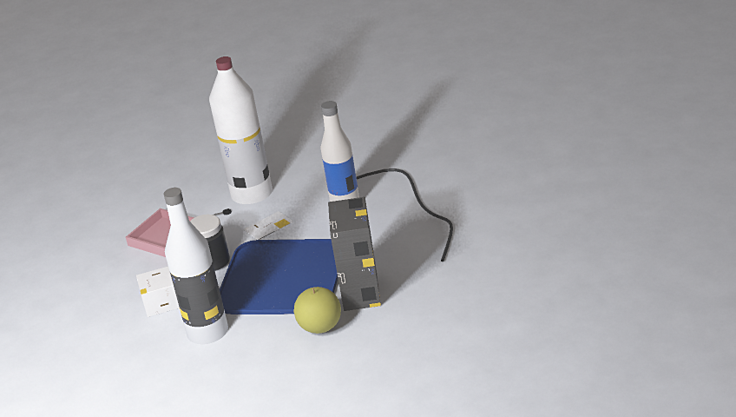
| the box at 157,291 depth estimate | 7.8ft. |
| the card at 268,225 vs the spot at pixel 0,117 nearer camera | The card at 268,225. |
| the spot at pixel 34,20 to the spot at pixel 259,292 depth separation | 3.8ft. |
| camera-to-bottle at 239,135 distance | 8.5ft. |
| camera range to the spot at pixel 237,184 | 8.7ft. |
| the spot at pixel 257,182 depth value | 8.7ft. |
